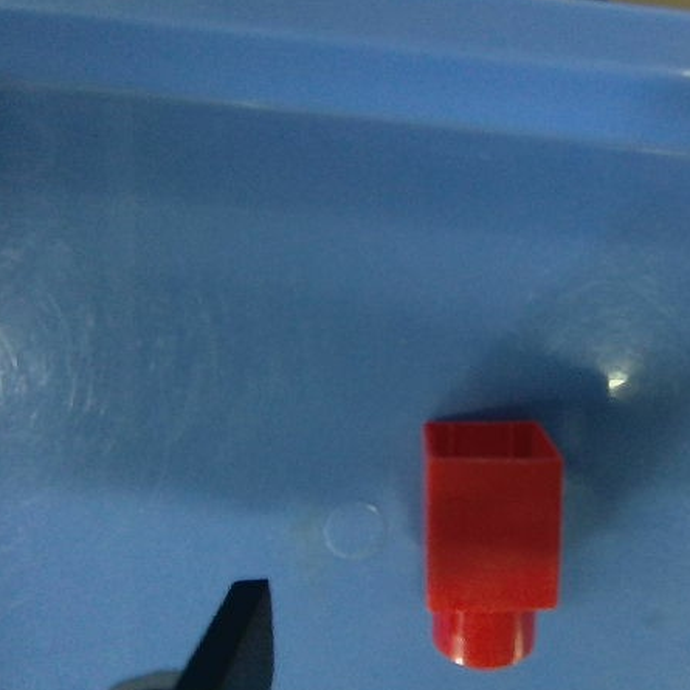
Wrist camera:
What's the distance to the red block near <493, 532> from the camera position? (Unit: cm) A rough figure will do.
16 cm
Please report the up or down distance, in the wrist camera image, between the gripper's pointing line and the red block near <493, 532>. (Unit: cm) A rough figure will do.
up 1 cm
